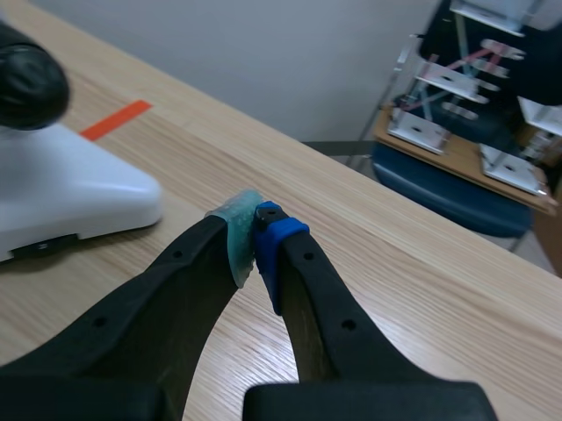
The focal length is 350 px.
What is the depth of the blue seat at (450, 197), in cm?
89.0
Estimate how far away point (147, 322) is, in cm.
7.0
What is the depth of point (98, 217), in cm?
25.7
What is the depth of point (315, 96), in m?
1.240
